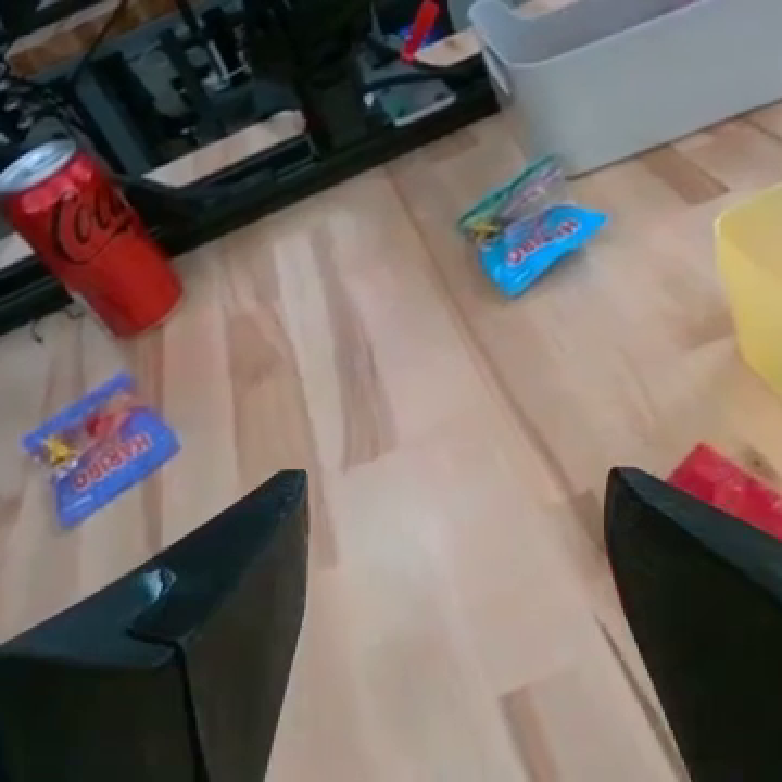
Gripper needs to go left or right to reach the red packet @ <704, 476>? Reply in plain English.
The red packet @ <704, 476> lies to the gripper's right.
I need the approach-axis distance from the fingertips to the red packet @ <704, 476>. Reply in plain English.
Projected onto the approach axis, the distance from the fingertips to the red packet @ <704, 476> comes to 145mm.
